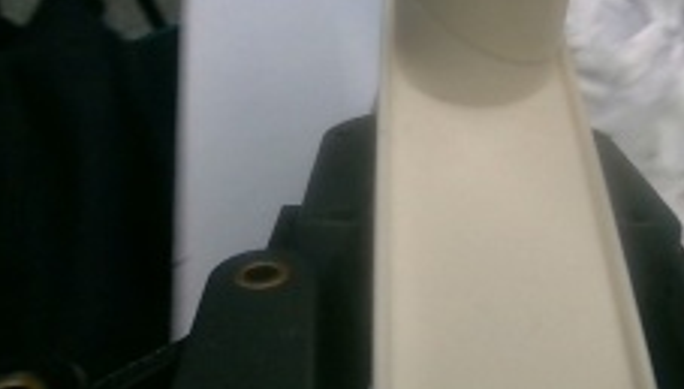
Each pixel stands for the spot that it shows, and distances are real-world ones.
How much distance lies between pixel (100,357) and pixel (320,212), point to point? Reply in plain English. My estimate is 129 millimeters.
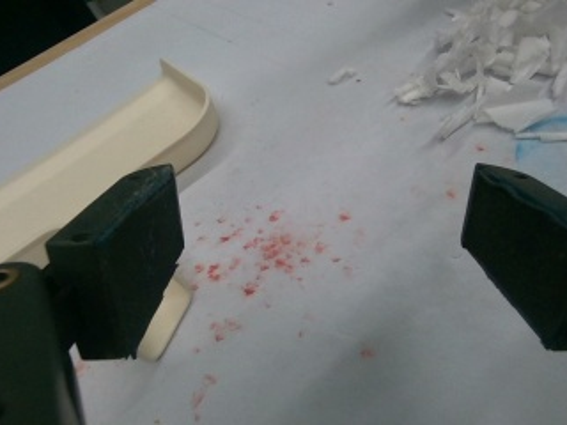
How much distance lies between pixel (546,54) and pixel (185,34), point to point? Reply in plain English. My estimate is 261 millimeters.
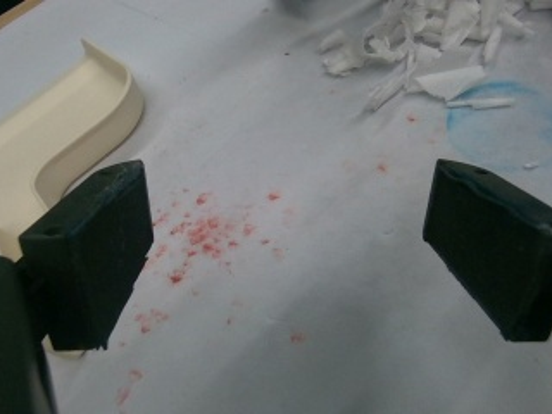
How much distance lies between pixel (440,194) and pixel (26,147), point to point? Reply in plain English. My estimate is 224 millimeters.
